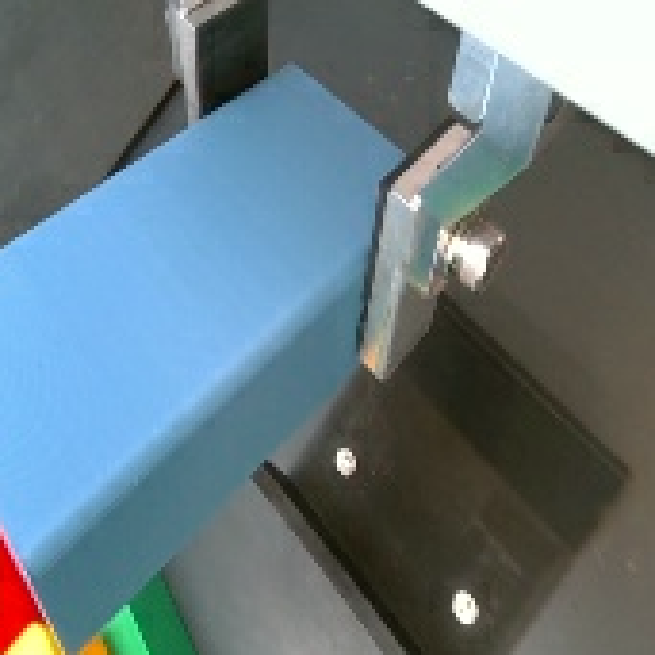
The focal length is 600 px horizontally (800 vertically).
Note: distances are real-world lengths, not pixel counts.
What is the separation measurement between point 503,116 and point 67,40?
1.153ft

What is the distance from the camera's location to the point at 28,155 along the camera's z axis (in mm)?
380

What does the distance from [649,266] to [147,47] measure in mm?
312

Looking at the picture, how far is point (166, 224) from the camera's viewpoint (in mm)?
126

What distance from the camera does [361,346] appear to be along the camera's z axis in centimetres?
14.2

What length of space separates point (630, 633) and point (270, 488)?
16.1 centimetres

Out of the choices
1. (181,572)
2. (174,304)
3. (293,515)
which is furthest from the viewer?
(181,572)

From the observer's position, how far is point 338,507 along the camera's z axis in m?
0.301

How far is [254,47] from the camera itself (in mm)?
154

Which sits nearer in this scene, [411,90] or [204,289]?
[204,289]

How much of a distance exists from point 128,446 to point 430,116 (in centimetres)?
29.6

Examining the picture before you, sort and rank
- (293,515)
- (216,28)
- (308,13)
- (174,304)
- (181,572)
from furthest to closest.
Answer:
(308,13) > (181,572) > (293,515) > (216,28) > (174,304)

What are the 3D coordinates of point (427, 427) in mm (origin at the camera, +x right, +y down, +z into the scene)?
(49, 37, 302)

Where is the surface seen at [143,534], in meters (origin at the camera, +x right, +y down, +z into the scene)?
(-0.034, 0.028, 0.106)

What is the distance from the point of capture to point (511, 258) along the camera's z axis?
12.73 inches

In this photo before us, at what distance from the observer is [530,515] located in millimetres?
280

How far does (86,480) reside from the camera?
0.302 feet

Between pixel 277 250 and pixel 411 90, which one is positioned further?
pixel 411 90

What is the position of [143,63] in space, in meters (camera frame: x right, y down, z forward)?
(-0.123, -0.133, 0.398)

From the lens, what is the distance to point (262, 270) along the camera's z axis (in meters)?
0.122

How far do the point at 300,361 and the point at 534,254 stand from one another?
22.8 centimetres

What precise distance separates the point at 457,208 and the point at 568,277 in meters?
0.218

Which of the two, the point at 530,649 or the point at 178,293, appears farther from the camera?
the point at 530,649
